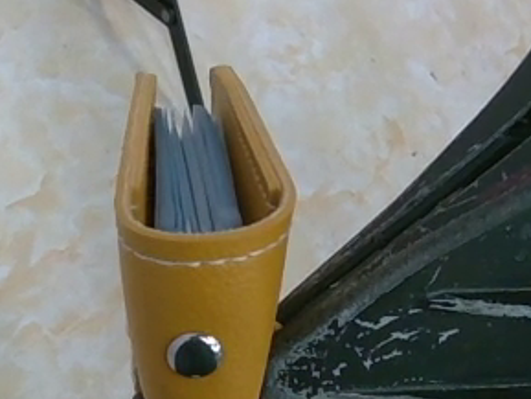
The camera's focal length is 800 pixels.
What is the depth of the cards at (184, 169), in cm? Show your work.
Physical size ≈ 1.1 cm
Endpoints: (155, 169), (230, 169)
Size in pixels = 230 - 155 = 75 px
Distance from the camera = focal length · physical size / size in pixels = 800 · 1.1 / 75 = 11.7 cm
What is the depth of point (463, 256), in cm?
13.8
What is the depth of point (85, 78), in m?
0.383
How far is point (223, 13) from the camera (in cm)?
42.8
